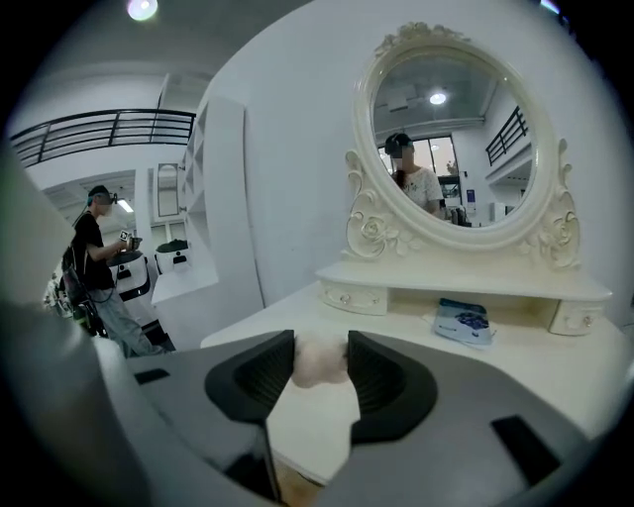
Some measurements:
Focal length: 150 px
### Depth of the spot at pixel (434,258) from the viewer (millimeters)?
roughly 310 millimeters

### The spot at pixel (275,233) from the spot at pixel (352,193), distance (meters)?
roughly 0.441 meters

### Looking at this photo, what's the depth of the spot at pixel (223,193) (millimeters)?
roughly 710 millimeters

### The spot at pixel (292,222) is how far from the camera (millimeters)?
roughly 632 millimeters

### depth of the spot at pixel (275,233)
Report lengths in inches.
roughly 28.4 inches

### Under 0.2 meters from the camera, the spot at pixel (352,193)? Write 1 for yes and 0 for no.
0

